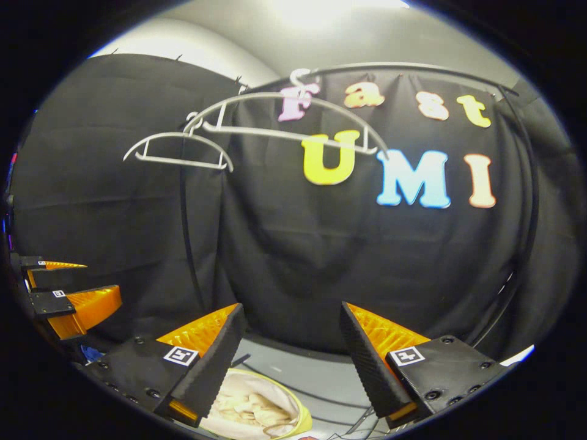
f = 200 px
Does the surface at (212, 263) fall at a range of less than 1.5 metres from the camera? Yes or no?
yes
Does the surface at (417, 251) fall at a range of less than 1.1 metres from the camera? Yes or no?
yes
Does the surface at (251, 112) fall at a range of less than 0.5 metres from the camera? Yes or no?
no
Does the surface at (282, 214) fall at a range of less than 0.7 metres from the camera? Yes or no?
no
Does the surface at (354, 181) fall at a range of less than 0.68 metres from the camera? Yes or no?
no
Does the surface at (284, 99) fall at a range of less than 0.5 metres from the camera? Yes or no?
no
